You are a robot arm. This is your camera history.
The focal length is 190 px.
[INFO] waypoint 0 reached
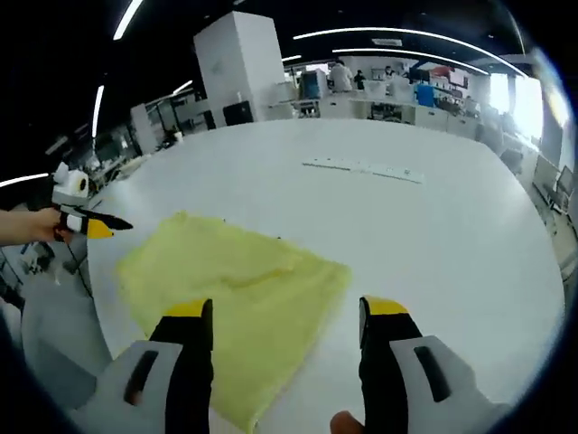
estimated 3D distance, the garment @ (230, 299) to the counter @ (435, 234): 29.4 centimetres
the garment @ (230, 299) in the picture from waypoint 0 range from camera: 20.2 centimetres
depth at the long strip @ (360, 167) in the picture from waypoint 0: 40.9 centimetres
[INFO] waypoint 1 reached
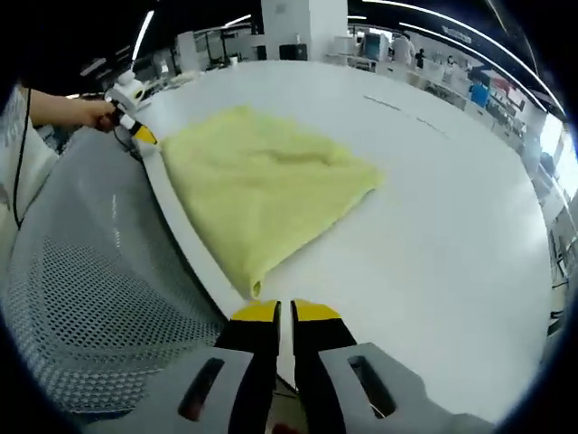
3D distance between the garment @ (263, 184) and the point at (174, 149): 22.6 centimetres
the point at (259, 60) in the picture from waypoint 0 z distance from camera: 225.6 centimetres
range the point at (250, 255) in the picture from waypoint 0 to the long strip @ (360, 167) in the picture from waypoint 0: 31.9 centimetres
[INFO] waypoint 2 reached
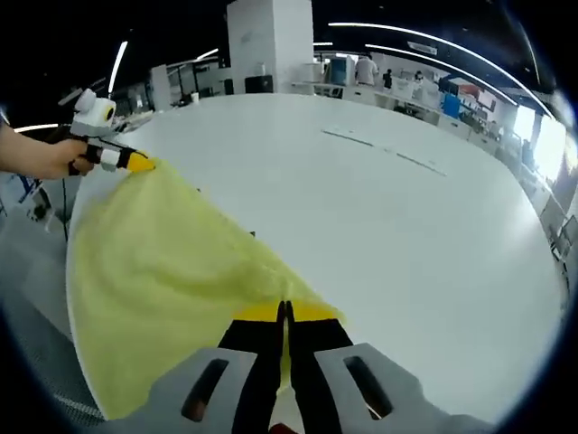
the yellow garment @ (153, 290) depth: 12.9 centimetres
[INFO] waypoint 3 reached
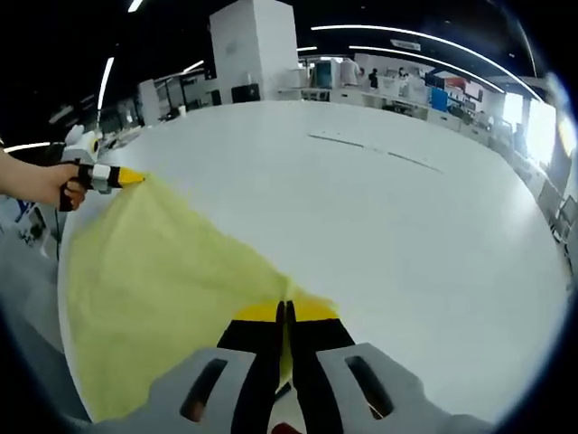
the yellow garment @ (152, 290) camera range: 12.8 centimetres
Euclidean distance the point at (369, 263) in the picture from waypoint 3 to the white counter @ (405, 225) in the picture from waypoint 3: 6.8 centimetres
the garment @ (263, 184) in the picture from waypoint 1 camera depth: 21.3 centimetres
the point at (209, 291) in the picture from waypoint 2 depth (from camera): 13.4 centimetres
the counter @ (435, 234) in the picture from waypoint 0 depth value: 21.9 centimetres
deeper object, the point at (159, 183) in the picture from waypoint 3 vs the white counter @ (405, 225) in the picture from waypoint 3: the point at (159, 183) in the picture from waypoint 3
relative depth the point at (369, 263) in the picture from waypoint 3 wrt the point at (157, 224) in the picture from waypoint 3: -4.9 centimetres
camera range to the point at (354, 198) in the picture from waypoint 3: 21.2 centimetres
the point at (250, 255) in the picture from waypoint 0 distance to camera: 25.4 centimetres
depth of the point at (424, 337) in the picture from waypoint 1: 10.4 centimetres
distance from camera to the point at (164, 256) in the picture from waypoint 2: 15.4 centimetres
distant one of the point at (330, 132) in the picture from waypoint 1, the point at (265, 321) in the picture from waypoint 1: the point at (330, 132) in the picture from waypoint 1
